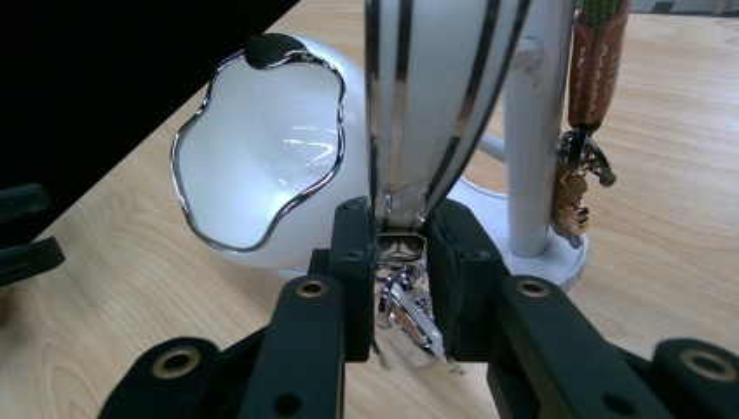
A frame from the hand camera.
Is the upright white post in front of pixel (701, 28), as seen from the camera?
Yep
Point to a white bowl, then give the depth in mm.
(262, 166), 270 millimetres
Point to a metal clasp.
(403, 247)
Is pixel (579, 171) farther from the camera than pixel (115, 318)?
Nope
